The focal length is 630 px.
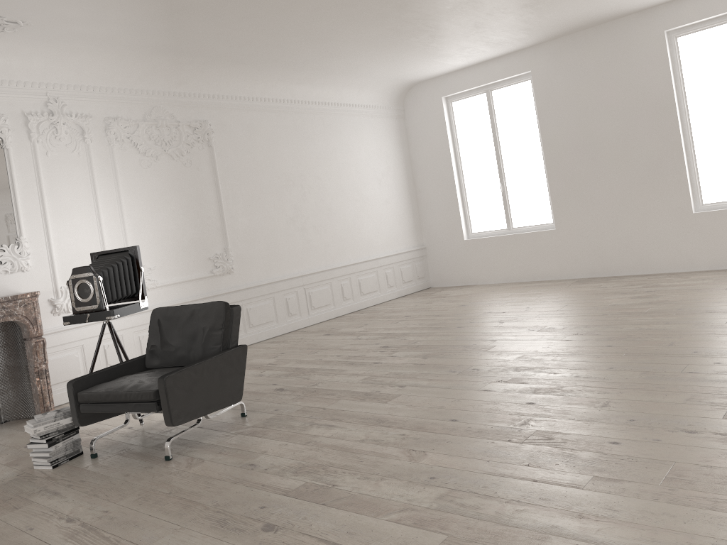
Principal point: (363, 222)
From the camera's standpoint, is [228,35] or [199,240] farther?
[199,240]

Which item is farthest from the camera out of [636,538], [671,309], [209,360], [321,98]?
[321,98]

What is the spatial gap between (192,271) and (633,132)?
6624mm

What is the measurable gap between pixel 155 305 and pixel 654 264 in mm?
7063

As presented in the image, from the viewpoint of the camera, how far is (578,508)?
2.79 m

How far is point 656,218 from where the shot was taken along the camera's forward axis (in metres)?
9.23

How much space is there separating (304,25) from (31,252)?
3.93m

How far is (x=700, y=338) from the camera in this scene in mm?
5320

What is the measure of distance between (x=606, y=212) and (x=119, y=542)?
8.39m

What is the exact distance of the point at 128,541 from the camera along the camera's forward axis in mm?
3172

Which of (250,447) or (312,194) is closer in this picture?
(250,447)

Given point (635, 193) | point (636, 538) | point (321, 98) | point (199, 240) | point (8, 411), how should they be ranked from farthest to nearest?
point (321, 98), point (635, 193), point (199, 240), point (8, 411), point (636, 538)

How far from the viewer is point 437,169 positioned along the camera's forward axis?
11.6 meters

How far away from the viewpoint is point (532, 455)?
3440 millimetres

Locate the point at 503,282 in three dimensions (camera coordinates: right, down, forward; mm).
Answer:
(2444, 1042, 10940)

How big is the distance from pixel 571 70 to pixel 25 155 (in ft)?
25.3

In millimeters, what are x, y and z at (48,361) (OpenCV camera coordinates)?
(-3297, 1459, 6572)

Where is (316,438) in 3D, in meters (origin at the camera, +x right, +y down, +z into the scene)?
(-0.32, 1.48, 4.28)

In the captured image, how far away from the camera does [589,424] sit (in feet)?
12.4

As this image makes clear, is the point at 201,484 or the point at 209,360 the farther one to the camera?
the point at 209,360

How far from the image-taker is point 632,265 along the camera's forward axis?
9518mm

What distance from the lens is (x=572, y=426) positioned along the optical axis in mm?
3770

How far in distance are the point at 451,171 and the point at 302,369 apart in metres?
5.89
